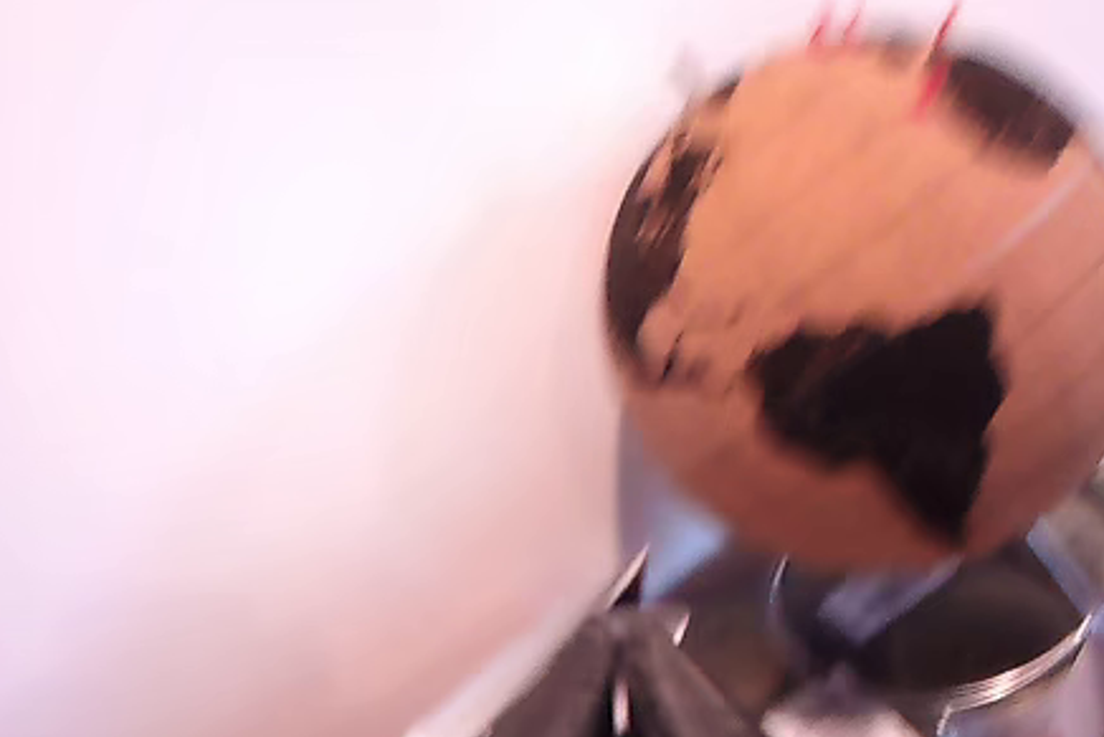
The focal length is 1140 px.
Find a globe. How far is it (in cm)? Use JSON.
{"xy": [879, 302], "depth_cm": 42.6}
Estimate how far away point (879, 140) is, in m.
0.429
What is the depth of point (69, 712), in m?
0.579
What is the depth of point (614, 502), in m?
0.687
